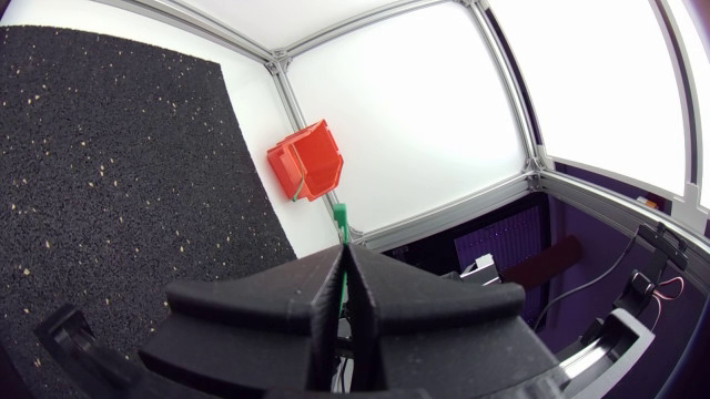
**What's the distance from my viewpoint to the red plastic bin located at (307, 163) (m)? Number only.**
0.745

